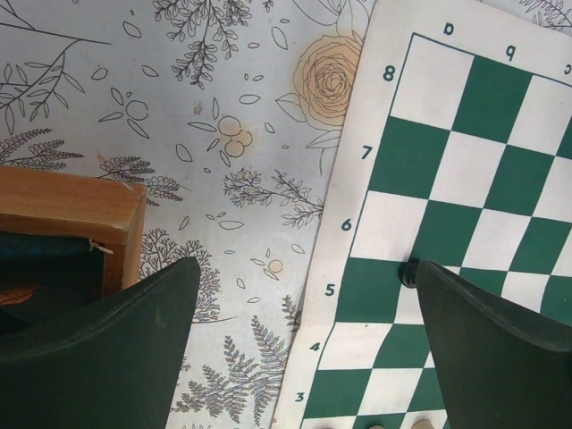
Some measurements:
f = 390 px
distance from camera to the spot at (536, 304) (cm)? Roughly is fine. Tell me briefly.
About 24 centimeters from the camera.
Judging from the image, how far is the spot at (536, 304) from the spot at (461, 216) (cm)? Roughly is fine. Answer in a sentence.
I get 10 centimeters.
closest to cam between the spot at (475, 71) and the spot at (463, 349)? Tell me briefly.
Closer: the spot at (463, 349)
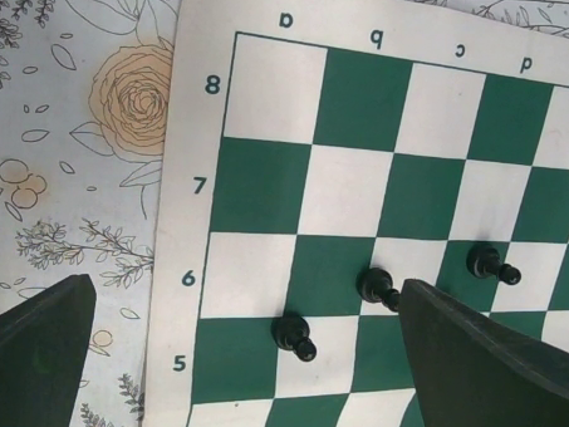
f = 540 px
distance from camera to the spot at (50, 334) (cm)? Roughly is fine. Tell me briefly.
About 11 centimeters from the camera.
Judging from the image, how far is the spot at (6, 220) from the spot at (515, 319) (cm)? Roughly is fine. Answer in a sentence.
I get 24 centimeters.
closest to cam between the spot at (230, 297) and the spot at (34, 123)? Tell me briefly.
Closer: the spot at (34, 123)
